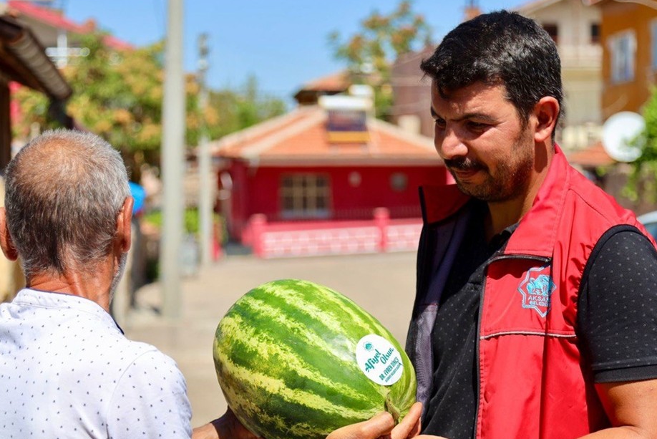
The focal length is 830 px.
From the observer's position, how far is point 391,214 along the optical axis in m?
29.9

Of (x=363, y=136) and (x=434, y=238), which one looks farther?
(x=363, y=136)

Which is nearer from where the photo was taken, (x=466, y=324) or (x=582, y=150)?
(x=466, y=324)

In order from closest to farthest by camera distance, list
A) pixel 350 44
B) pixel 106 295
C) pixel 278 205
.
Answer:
1. pixel 106 295
2. pixel 278 205
3. pixel 350 44

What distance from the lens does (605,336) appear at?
181 cm

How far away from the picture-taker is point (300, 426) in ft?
6.71

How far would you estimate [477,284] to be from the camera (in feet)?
7.11

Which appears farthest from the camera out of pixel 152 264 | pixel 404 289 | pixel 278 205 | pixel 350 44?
pixel 350 44

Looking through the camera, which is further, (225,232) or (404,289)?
(225,232)

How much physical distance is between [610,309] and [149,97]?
19589mm

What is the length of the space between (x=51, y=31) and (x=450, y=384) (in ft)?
80.8

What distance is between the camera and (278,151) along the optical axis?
28322 mm

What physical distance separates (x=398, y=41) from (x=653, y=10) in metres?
31.6

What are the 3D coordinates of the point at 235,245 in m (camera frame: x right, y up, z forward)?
(-3.57, -0.99, 31.74)

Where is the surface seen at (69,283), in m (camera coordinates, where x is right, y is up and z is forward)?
(-0.57, -0.14, 1.79)

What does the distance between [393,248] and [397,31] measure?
86.9 feet

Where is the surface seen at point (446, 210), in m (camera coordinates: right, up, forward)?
(0.33, 0.02, 2.35)

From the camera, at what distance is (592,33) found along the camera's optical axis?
38.2 meters

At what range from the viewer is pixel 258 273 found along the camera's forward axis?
2184 cm

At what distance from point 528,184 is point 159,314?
42.2 feet

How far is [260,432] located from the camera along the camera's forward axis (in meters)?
2.16

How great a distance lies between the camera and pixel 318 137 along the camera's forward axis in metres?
30.0

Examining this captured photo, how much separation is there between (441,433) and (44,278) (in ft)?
3.45
